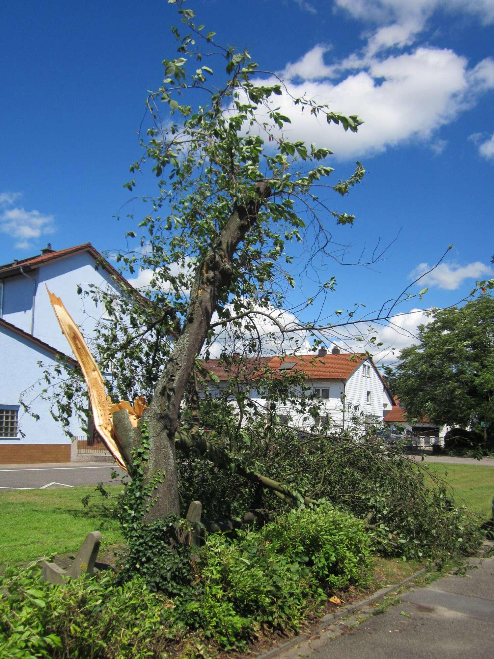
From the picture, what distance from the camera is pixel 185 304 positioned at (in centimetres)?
706

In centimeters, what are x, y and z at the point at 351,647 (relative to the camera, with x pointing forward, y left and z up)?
(466, -90, -275)

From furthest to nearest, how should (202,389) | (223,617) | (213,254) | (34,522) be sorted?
(34,522), (202,389), (213,254), (223,617)

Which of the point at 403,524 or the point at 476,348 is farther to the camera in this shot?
the point at 476,348

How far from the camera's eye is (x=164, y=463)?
17.2 feet

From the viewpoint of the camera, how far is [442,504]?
26.2ft

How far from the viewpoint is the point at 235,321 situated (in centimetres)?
762

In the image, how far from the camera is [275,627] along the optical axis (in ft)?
15.8

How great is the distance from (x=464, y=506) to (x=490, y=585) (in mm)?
1903

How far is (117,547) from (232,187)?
505 cm

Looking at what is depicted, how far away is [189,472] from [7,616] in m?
4.50

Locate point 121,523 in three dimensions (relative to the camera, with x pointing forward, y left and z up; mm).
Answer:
(5160, 1203, -1859)

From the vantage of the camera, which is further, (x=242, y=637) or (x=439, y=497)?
(x=439, y=497)

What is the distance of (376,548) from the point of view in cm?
769

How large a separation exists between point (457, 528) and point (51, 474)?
15.0 m

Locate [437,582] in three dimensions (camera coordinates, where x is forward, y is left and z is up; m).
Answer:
(6.82, -2.41, -3.20)

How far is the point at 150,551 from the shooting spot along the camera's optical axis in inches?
189

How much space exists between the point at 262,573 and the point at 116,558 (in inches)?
93.7

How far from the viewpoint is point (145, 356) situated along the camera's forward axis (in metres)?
7.95

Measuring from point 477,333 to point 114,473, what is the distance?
36831mm

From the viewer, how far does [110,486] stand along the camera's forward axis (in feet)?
48.8

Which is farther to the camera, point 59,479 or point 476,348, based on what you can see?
point 476,348

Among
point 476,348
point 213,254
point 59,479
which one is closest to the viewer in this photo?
point 213,254
